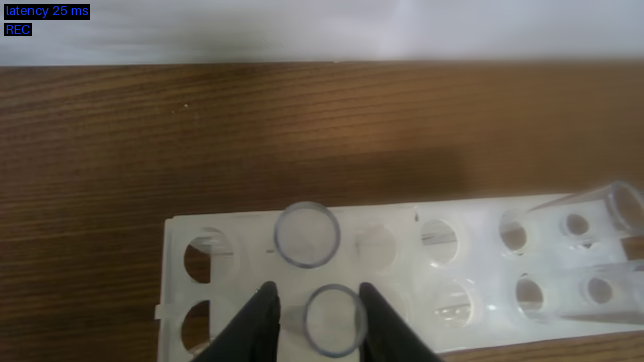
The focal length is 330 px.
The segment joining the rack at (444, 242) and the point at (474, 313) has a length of 27 mm.
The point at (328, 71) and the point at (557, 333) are 212 mm apart.
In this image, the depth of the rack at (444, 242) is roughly 127 mm.
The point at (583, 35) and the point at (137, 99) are 351 mm apart.
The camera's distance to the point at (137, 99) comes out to 232 mm.
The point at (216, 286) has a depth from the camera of 114 mm.
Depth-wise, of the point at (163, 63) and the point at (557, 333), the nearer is the point at (557, 333).
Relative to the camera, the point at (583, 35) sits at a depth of 262 mm.
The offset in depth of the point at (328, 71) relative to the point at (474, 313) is 136 mm.
